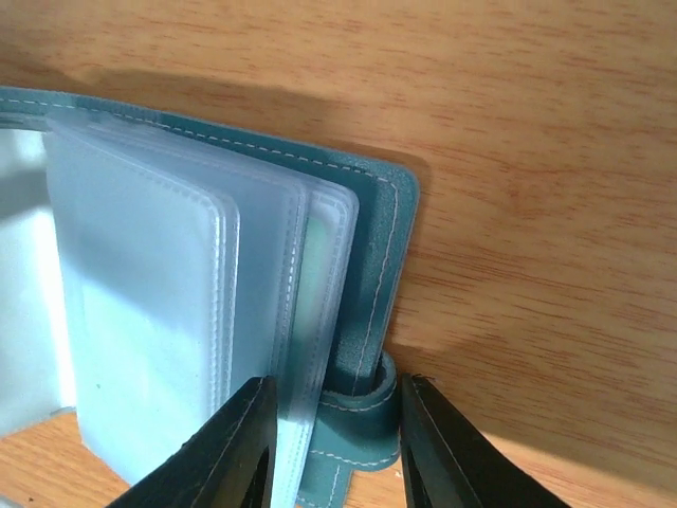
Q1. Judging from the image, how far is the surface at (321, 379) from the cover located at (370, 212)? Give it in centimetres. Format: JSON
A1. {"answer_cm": 3.5}

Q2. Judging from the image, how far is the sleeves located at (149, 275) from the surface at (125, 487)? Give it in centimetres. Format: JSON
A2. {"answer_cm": 12.5}

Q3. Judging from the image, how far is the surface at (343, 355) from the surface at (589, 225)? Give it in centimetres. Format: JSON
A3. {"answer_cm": 5.2}

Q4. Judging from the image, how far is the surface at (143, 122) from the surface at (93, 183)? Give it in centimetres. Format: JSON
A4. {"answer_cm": 2.0}

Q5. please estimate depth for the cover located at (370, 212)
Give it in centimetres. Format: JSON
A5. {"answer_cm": 7.8}

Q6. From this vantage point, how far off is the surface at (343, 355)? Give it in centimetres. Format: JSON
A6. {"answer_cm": 8.6}

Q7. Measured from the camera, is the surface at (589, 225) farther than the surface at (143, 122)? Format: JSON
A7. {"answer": false}

